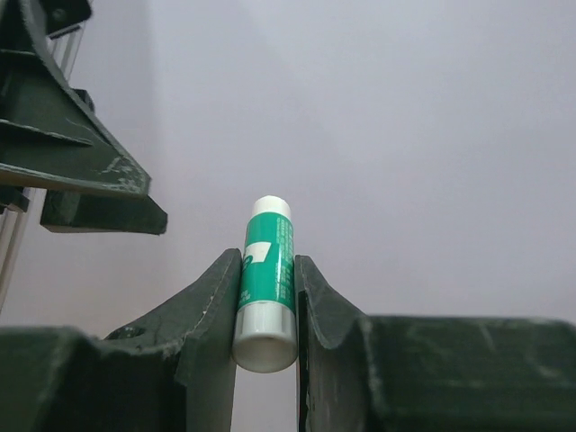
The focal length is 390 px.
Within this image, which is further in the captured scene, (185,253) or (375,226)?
(185,253)

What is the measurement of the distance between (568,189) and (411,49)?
0.703 feet

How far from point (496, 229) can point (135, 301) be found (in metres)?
0.488

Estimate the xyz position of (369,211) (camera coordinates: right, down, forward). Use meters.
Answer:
(0.091, -0.006, 0.434)

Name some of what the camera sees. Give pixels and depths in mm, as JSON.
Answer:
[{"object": "green-and-white glue stick", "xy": [267, 284], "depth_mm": 123}]

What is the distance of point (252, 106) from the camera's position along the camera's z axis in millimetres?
513

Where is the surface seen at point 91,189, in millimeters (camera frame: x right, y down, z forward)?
(-92, -13, 180)

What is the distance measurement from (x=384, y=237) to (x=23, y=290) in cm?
66.4

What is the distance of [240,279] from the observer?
5.32 inches

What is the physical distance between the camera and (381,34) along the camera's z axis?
17.49 inches

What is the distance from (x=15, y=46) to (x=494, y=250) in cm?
40.4

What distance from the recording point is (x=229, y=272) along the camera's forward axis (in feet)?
0.402

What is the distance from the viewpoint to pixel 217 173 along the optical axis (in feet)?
1.737

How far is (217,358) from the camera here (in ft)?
0.308

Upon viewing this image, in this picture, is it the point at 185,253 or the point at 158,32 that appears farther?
the point at 158,32

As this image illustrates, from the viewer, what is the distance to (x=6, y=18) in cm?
18.1

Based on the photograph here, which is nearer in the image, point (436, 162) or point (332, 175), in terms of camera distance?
point (436, 162)

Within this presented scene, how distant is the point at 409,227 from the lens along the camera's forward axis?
414 millimetres
